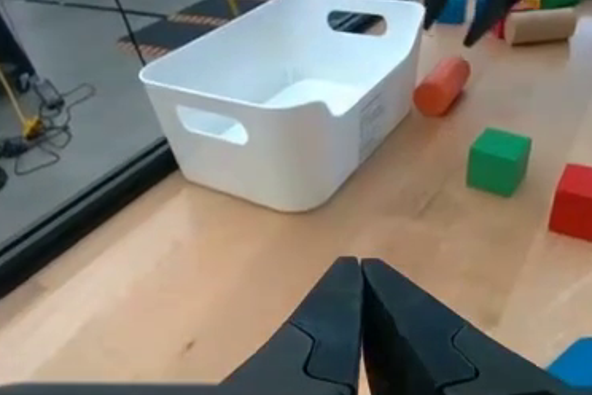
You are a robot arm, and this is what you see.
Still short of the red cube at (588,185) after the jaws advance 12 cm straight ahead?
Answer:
Yes
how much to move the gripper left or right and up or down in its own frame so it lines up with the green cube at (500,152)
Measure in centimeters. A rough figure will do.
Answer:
11 cm to the right, 3 cm down
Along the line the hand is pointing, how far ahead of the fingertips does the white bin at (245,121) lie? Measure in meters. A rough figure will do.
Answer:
Approximately 0.20 m
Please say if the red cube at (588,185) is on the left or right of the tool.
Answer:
Right
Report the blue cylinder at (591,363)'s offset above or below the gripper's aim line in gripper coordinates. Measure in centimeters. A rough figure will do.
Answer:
7 cm down
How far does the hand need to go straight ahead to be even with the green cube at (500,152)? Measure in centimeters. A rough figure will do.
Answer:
Approximately 22 cm
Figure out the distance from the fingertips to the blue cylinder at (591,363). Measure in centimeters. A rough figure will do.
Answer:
Approximately 14 cm
